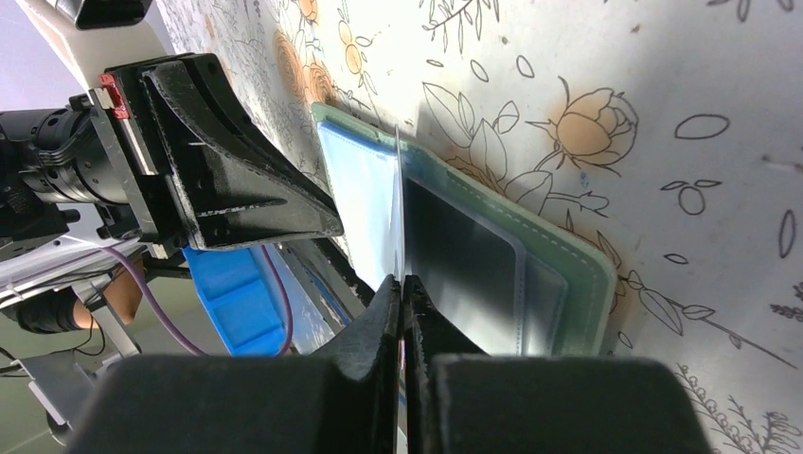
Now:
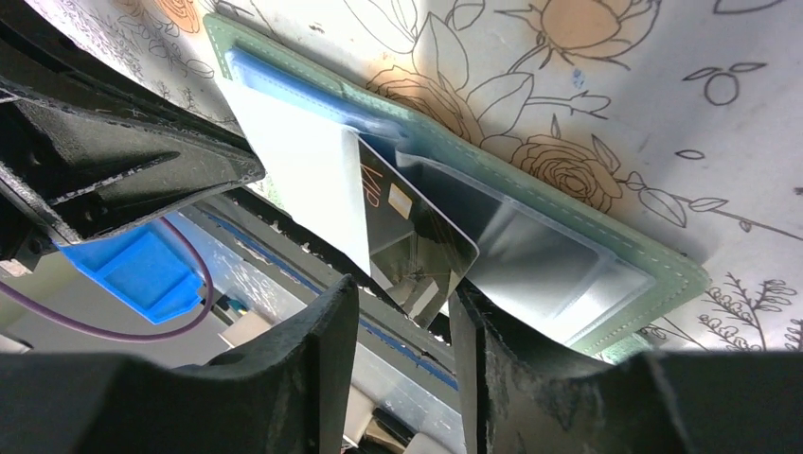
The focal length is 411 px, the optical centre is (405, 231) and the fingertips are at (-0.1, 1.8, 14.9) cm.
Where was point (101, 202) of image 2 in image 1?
[227, 226]
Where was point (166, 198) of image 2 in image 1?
[269, 232]
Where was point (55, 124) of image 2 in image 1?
[218, 164]
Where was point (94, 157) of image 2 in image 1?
[233, 192]
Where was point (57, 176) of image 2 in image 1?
[207, 198]
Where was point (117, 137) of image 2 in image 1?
[251, 181]
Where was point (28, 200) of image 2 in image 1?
[186, 210]
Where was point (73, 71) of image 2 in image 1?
[242, 135]
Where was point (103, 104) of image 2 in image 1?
[250, 157]
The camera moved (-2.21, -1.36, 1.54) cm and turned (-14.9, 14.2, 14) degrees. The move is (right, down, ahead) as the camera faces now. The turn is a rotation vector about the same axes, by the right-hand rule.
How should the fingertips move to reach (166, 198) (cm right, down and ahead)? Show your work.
Same point in image 1: (269, 232)
Lens distortion: small, but the point shifts too little to triangulate reliably
Estimated depth: about 18.2 cm
Right of the camera = (x - centre x) * depth / focal length = (166 - 405) * 18.2 / 411 = -10.6 cm
Down from the camera = (y - centre y) * depth / focal length = (198 - 231) * 18.2 / 411 = -1.5 cm
From the fingertips = (right, down, depth) - fingertips = (-10.6, -1.5, 18.2) - (-0.1, 1.8, 14.9) = (-10.5, -3.3, 3.3) cm
Is that point where the fingertips would close? no
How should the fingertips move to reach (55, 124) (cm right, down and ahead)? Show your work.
Same point in image 1: (218, 164)
Lens distortion: small, but the point shifts too little to triangulate reliably
Estimated depth: about 14.7 cm
Right of the camera: about -12.7 cm
Down from the camera: about -3.9 cm
From the fingertips = (right, down, depth) - fingertips = (-12.7, -3.9, 14.7) - (-0.1, 1.8, 14.9) = (-12.6, -5.7, -0.2) cm
Is that point where the fingertips would close? no
